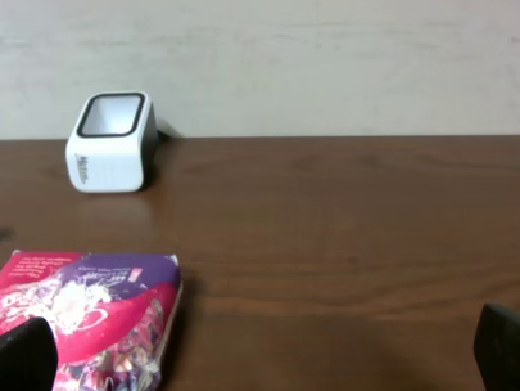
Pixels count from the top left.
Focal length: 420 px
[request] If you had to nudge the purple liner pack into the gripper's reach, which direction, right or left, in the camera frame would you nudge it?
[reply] right
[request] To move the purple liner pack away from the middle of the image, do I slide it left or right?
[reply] left
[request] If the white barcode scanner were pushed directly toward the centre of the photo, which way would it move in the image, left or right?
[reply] right
